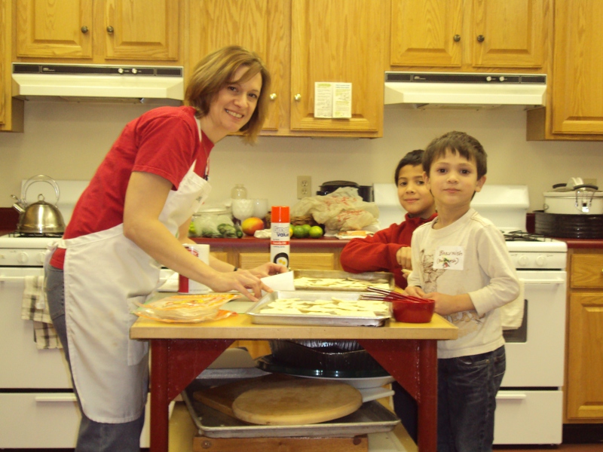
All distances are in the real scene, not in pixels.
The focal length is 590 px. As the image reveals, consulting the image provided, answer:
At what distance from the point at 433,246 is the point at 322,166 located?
1896 mm

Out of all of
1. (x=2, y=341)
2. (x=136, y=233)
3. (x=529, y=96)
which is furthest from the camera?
(x=529, y=96)

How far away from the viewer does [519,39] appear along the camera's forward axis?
2996 mm

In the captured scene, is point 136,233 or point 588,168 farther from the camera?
point 588,168

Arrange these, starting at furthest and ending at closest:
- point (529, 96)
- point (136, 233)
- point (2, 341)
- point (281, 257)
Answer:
point (529, 96), point (2, 341), point (281, 257), point (136, 233)

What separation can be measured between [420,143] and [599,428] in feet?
5.58

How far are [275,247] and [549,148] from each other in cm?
239

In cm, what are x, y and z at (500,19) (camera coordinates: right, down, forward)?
(100, -104, 299)

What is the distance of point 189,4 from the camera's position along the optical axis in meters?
2.89

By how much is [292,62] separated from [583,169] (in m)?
1.81

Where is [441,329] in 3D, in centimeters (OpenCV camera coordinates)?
(26, 19, 109)

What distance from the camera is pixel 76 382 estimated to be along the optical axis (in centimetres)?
129

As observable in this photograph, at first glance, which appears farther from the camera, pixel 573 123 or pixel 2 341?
pixel 573 123

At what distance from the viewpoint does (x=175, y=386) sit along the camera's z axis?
112 cm

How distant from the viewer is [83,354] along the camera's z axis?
1.29 meters

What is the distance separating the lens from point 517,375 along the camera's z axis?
104 inches

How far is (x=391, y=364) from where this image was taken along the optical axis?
1.13 m

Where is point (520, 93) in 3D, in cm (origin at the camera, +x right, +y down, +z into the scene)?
(110, -66, 298)

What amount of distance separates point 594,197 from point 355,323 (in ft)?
7.54

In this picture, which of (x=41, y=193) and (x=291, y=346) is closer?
(x=291, y=346)

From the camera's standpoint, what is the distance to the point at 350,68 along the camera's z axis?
9.71 feet

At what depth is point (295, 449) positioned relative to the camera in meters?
1.14

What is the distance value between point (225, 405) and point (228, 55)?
0.81 metres
